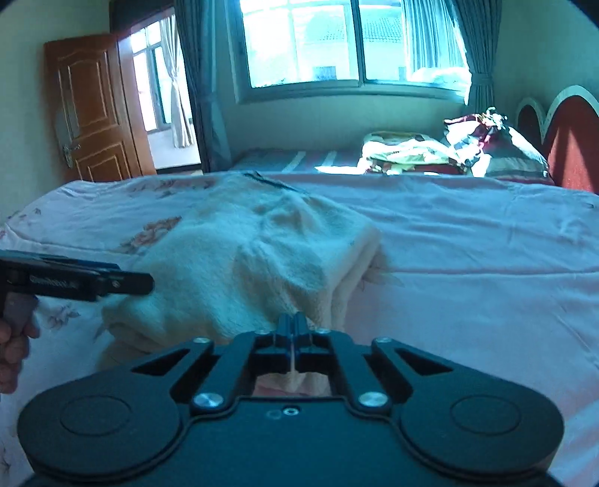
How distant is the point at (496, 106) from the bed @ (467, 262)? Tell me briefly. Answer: Taking depth into account, the bed @ (467, 262) and the point at (496, 106) are 186.7 cm apart.
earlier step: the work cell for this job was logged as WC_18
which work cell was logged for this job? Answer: WC_18
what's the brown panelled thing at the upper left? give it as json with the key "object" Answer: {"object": "door"}
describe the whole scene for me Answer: it's a bedroom seen from just above a bed, with a fuzzy cream cloth folded on a pale floral sheet. black gripper parts show at the bottom and left, where a hand is partly visible. behind the bed there's a bright window with curtains, an open wooden door and a pile of bedding.
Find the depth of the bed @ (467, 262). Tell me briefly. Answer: The range from the camera to the bed @ (467, 262) is 25.9 cm.
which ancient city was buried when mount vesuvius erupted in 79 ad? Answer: pompeii was buried by that eruption, along with nearby herculaneum.
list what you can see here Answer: there's a bed with a pale floral sheet, a cream fuzzy cloth, a window, curtains, a wooden door, some piled bedding, a hand and black gripper parts.
